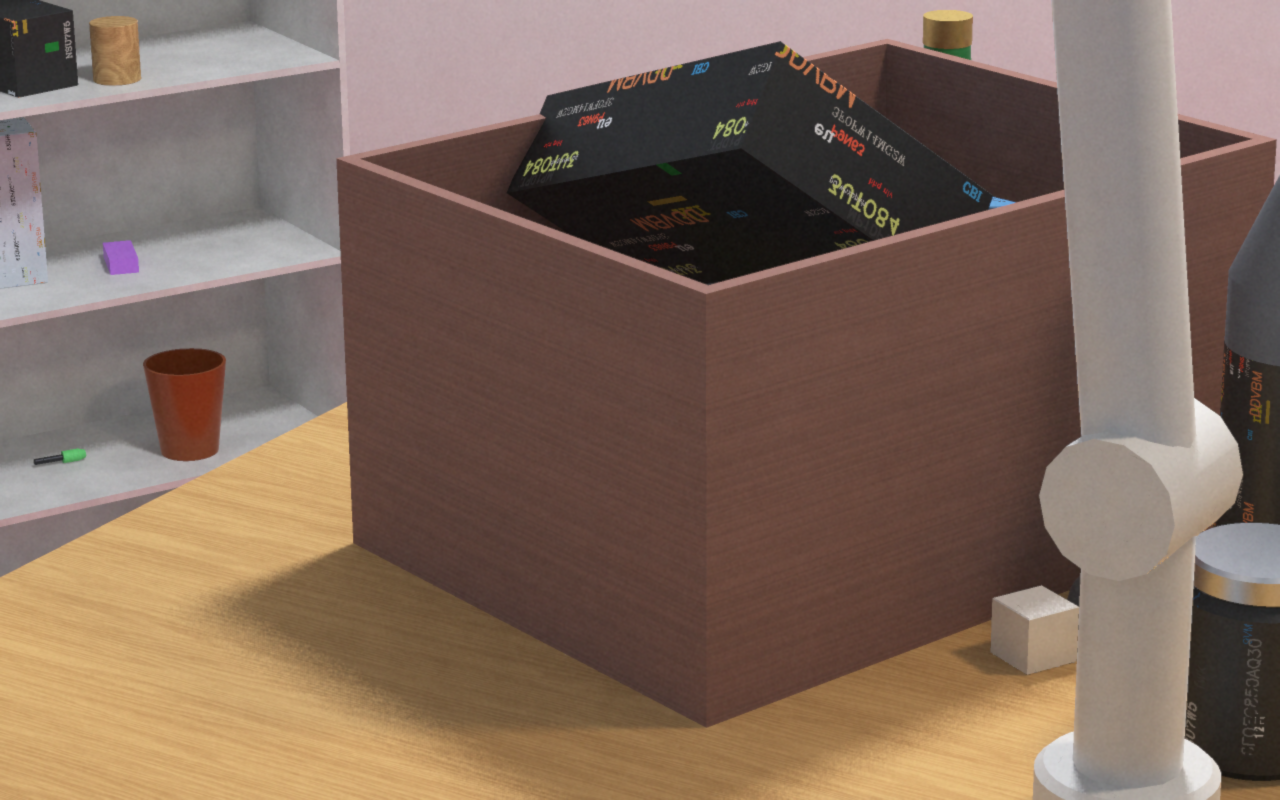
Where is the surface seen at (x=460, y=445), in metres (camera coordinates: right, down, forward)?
(-0.093, 0.024, 1.612)

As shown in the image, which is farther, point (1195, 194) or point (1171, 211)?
point (1195, 194)

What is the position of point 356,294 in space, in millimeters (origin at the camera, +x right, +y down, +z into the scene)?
(-151, -56, 1657)

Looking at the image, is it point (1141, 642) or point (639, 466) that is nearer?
point (1141, 642)

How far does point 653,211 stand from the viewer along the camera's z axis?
165.5 centimetres

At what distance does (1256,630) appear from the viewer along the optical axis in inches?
55.56

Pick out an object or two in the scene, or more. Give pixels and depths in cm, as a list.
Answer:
- box [733,167]: 156.2 cm

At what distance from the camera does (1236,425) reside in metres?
1.56

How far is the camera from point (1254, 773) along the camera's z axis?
1.44 m

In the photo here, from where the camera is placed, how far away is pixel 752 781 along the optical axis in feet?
4.75

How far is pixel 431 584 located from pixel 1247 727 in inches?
18.05

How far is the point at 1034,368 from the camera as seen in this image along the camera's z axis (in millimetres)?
1584

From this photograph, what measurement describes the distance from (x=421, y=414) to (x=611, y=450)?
0.530ft

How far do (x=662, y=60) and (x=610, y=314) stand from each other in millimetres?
2793

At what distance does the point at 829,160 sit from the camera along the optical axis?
157.1 cm

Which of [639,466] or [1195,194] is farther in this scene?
[1195,194]

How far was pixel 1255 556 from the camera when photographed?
1430 millimetres

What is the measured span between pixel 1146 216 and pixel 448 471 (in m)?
0.48
